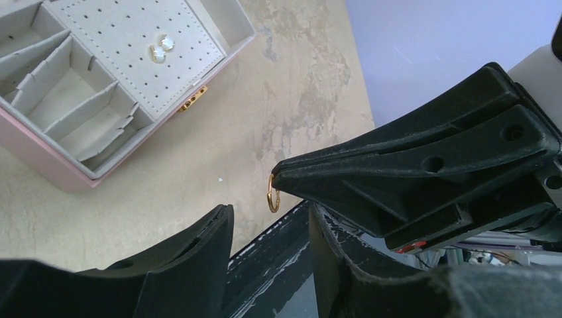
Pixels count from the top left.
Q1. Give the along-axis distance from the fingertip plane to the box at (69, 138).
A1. Around 7.0 cm to go.

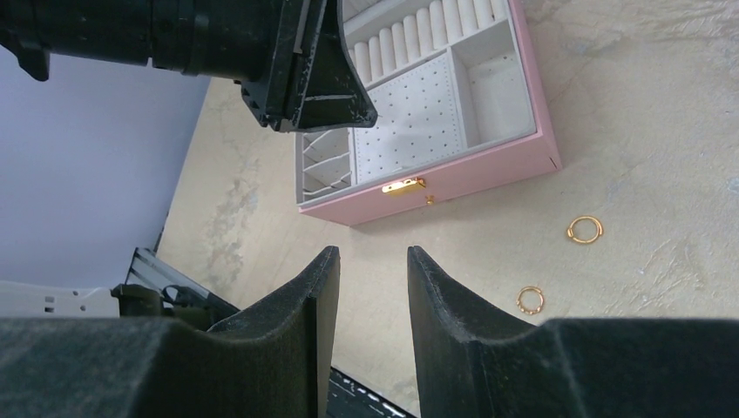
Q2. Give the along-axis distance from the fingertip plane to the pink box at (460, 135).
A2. Around 14.6 cm to go.

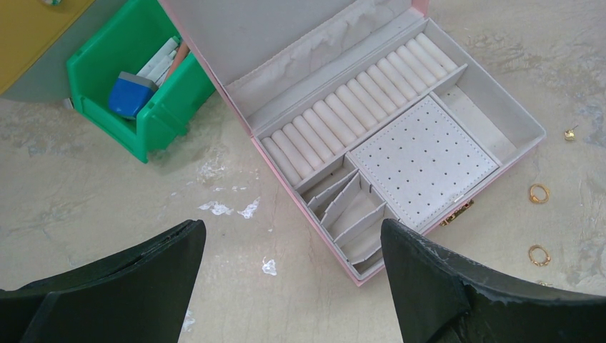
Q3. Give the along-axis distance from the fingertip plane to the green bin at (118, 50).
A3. Around 27.5 cm to go.

